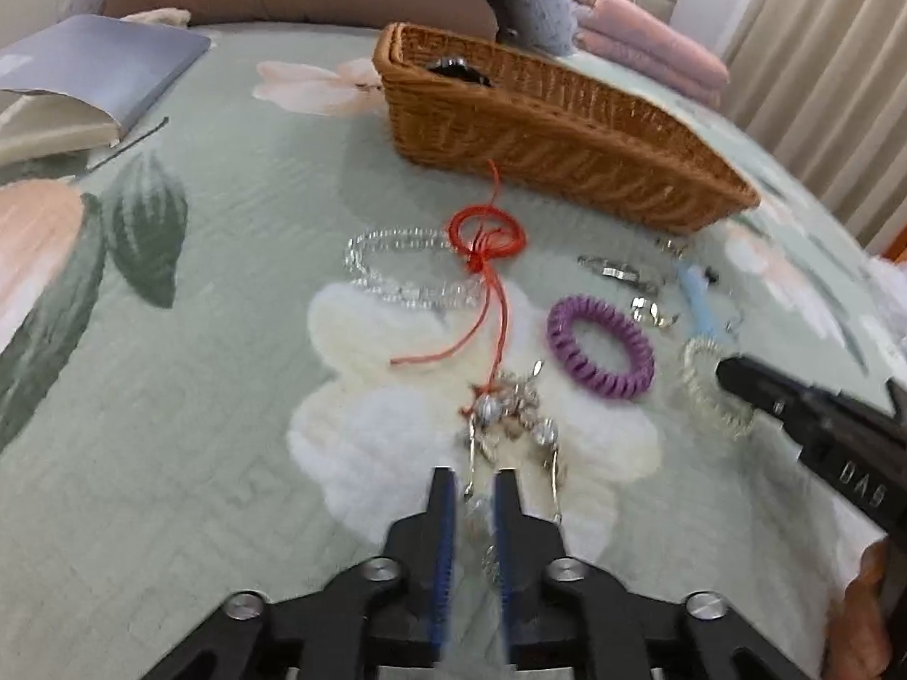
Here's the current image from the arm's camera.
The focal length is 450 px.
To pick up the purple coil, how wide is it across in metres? about 0.056 meters
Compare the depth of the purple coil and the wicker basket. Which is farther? the wicker basket
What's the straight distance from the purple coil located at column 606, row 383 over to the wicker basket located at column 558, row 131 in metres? about 0.139 meters
